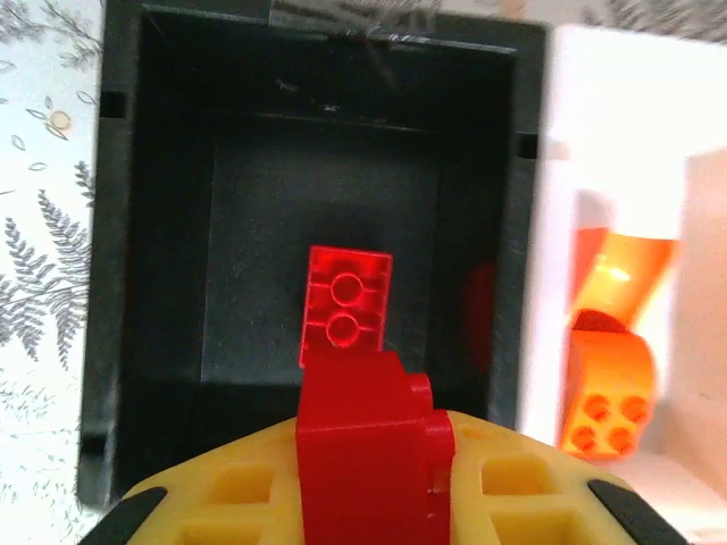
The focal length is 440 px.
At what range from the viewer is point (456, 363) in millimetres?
157

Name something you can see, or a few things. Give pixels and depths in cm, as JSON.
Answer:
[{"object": "black bin", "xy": [148, 227], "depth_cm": 12.8}, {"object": "red brick", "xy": [369, 454], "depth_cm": 6.3}]

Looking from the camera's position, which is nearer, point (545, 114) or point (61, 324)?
point (545, 114)

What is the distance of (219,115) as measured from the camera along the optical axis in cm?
18.6

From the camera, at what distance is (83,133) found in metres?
0.19

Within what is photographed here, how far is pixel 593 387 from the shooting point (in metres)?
0.17

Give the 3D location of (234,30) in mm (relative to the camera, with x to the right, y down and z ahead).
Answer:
(-36, -66, 119)

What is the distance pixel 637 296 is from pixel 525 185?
0.09 m

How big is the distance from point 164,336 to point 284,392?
6.6 cm

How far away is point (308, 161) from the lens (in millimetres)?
192

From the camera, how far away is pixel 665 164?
8.10 inches

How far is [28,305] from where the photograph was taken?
0.19m

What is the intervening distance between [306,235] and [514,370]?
0.348 feet

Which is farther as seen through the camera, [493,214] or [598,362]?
[598,362]

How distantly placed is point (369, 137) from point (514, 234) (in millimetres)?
94

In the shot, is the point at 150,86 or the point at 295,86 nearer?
the point at 150,86

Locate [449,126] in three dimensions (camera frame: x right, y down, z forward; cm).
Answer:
(3.4, -6.1, 18.3)

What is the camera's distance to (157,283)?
0.453 ft
